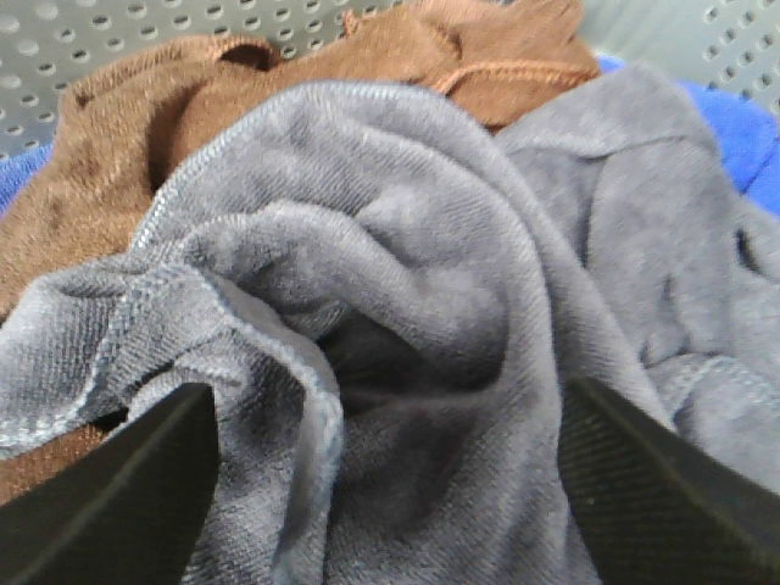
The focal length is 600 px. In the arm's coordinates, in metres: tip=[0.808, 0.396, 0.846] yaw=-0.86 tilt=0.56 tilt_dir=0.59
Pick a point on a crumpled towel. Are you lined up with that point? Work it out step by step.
Crumpled towel: pixel (402, 306)
Spot straight below the gripper: (374, 414)
Offset right in the image ≈ 0.007 m
Offset up in the image ≈ 0.028 m
Image right, in the arm's axes = (cos(yaw), sin(yaw)) = (cos(-0.86), sin(-0.86)) = (0.652, -0.758)
Image up, in the arm's axes = (-sin(yaw), cos(yaw)) = (0.758, 0.652)
Move = offset right × image right + offset up × image up = 0.007 × (0.652, -0.758) + 0.028 × (0.758, 0.652) = (0.026, 0.013) m
Target = tip + move = (0.808, 0.396) + (0.026, 0.013) = (0.834, 0.409) m
Length of the move = √(0.026² + 0.013²) = 0.029 m
Lined up (within 0.02 m)? 0.029 ≥ 0.02, so no
